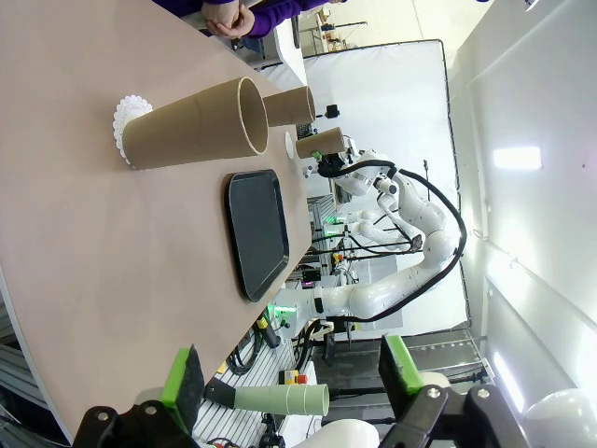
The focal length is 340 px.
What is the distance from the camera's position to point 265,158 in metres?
0.937

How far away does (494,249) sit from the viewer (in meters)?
3.538

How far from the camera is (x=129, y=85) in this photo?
0.366 metres

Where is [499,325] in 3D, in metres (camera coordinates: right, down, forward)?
(2.438, 1.100, 3.368)

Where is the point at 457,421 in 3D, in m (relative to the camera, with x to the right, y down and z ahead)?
(0.051, 0.059, 0.085)

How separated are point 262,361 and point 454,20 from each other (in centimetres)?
441.7

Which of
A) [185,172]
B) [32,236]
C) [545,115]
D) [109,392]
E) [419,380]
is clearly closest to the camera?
[419,380]

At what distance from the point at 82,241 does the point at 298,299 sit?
36.77 inches

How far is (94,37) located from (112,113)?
0.097 meters

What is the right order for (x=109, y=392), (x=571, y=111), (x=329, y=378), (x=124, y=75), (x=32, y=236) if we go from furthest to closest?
1. (x=329, y=378)
2. (x=571, y=111)
3. (x=124, y=75)
4. (x=109, y=392)
5. (x=32, y=236)

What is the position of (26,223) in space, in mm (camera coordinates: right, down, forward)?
(-223, -7, 223)

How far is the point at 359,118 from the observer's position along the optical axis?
150.36 inches

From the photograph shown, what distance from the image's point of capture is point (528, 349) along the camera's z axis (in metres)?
2.679

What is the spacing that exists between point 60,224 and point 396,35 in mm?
4404

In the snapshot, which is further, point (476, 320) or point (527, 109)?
point (476, 320)

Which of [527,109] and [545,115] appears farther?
[527,109]

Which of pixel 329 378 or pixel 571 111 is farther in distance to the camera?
pixel 329 378

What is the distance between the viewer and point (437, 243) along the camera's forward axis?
41.56 inches

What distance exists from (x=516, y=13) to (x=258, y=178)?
3.468m

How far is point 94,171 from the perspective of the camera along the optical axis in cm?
30.9

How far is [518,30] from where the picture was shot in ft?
7.901

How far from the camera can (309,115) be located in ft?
2.392

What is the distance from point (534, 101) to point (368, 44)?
7.089ft
